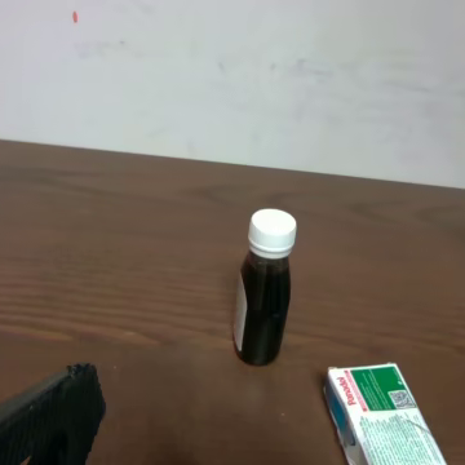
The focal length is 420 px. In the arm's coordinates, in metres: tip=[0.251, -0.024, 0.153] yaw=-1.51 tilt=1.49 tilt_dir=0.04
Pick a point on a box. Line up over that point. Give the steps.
Box: pixel (384, 433)
Going straight down, the gripper lands: below the image
Offset right in the image: about 0.079 m
Offset up in the image: about 0.083 m
Image right, in the arm's axes = (cos(yaw), sin(yaw)) = (cos(-1.51), sin(-1.51)) = (0.061, -0.998)
Image up, in the arm's axes = (-sin(yaw), cos(yaw)) = (0.998, 0.061)
Move = offset right * image right + offset up * image up = 0.079 * (0.061, -0.998) + 0.083 * (0.998, 0.061) = (0.088, -0.074) m
New position = tip + move = (0.251, -0.024) + (0.088, -0.074) = (0.339, -0.098) m
Length of the move = sqrt(0.088^2 + (-0.074)^2) = 0.115 m
Lined up to begin with (within 0.02 m)? 0.115 >= 0.02, so no
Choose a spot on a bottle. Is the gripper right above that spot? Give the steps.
Bottle: pixel (264, 289)
Going straight down, the gripper lands: below the image
Offset right in the image: about 0.000 m
Offset up in the image: about 0.153 m
Image right, in the arm's axes = (cos(yaw), sin(yaw)) = (cos(-1.51), sin(-1.51)) = (0.061, -0.998)
Image up, in the arm's axes = (-sin(yaw), cos(yaw)) = (0.998, 0.061)
Move = offset right * image right + offset up * image up = 0.000 * (0.061, -0.998) + 0.153 * (0.998, 0.061) = (0.153, 0.009) m
New position = tip + move = (0.251, -0.024) + (0.153, 0.009) = (0.404, -0.015) m
Length of the move = sqrt(0.153^2 + 0.009^2) = 0.153 m
Lined up (within 0.02 m)? 0.153 >= 0.02, so no
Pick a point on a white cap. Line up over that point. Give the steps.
White cap: pixel (271, 233)
Going straight down, the gripper lands: below the image
Offset right in the image: about 0.000 m
Offset up in the image: about 0.158 m
Image right, in the arm's axes = (cos(yaw), sin(yaw)) = (cos(-1.51), sin(-1.51)) = (0.061, -0.998)
Image up, in the arm's axes = (-sin(yaw), cos(yaw)) = (0.998, 0.061)
Move = offset right * image right + offset up * image up = 0.000 * (0.061, -0.998) + 0.158 * (0.998, 0.061) = (0.158, 0.010) m
New position = tip + move = (0.251, -0.024) + (0.158, 0.010) = (0.409, -0.014) m
Length of the move = sqrt(0.158^2 + 0.010^2) = 0.158 m
Lined up to begin with (within 0.02 m)? 0.158 >= 0.02, so no
